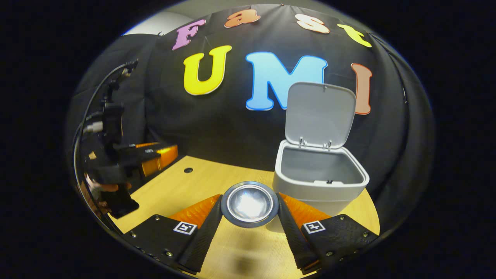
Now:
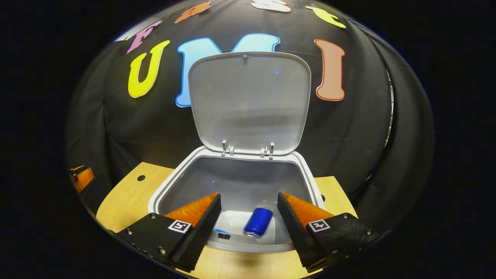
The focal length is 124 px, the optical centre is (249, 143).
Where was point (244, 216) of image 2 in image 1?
hidden
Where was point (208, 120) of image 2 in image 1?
[295, 122]
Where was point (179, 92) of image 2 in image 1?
[250, 96]
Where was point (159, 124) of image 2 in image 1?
[220, 122]
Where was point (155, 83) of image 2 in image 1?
[221, 85]
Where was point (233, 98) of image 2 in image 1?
[314, 110]
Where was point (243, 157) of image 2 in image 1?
[312, 148]
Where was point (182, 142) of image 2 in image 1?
[241, 139]
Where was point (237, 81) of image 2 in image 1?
[318, 101]
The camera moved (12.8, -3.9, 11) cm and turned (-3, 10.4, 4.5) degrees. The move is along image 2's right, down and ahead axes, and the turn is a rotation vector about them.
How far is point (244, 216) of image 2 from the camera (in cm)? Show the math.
Same point in image 1: hidden, so can't triangulate
Depth ≈ 33.6 cm
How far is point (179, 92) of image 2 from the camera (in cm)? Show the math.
Same point in image 1: (250, 96)
Lens distortion: too large to triangulate
Depth ≈ 33.3 cm
